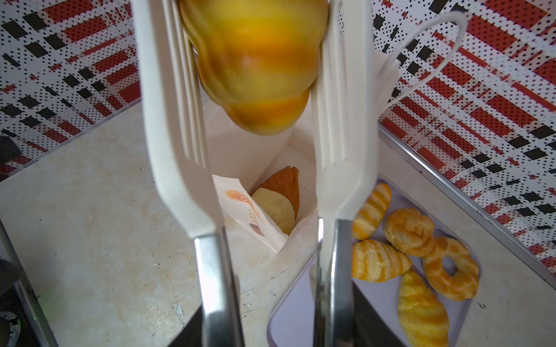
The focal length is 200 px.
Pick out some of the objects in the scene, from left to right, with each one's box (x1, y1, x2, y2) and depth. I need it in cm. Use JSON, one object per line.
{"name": "purple tray", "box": [267, 178, 481, 347], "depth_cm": 33.6}
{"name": "striped croissant bread", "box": [352, 239, 412, 282], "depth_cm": 34.1}
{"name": "striped croissant bread", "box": [352, 183, 392, 240], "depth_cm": 37.8}
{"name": "striped croissant bread", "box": [398, 269, 449, 347], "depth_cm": 31.2}

